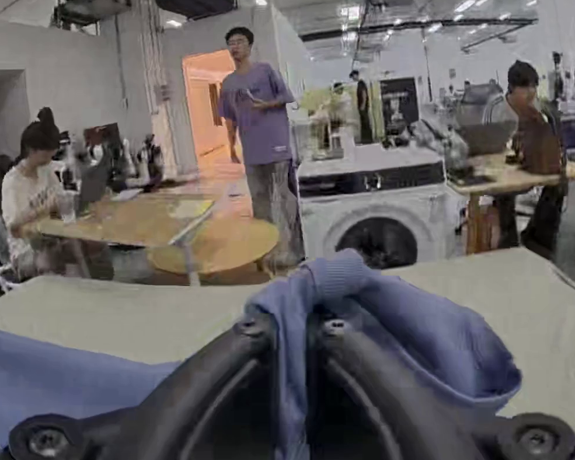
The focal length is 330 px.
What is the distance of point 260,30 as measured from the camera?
530.1 centimetres

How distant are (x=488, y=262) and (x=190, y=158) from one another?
20.102ft

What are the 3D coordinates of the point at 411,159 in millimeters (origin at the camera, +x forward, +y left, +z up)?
(1237, -496, 268)

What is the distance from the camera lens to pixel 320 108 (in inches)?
258.09

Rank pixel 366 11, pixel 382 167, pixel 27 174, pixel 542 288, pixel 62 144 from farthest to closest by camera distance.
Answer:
1. pixel 366 11
2. pixel 62 144
3. pixel 27 174
4. pixel 382 167
5. pixel 542 288

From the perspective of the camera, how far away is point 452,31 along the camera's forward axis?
21.201 feet

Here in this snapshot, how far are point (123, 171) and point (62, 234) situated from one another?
198.7 centimetres

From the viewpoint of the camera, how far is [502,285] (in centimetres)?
81.4

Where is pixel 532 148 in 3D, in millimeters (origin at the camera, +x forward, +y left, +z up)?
(1083, -997, 282)

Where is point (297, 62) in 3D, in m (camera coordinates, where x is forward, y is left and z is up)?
(6.927, -0.232, 3.824)

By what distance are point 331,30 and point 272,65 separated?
8.955 feet

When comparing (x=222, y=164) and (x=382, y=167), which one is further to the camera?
(x=222, y=164)

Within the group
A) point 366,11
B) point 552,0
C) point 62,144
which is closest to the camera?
point 62,144

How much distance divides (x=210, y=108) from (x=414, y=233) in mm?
5994

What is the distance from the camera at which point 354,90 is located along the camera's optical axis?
646.8 centimetres

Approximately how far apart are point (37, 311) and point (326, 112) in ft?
20.951

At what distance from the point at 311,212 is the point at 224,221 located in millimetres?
1056

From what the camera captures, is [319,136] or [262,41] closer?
[262,41]

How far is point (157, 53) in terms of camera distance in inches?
213.24

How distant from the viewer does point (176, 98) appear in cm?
586.2

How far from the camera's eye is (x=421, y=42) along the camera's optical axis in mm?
6749

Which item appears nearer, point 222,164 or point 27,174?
point 27,174

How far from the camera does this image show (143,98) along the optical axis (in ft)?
17.651
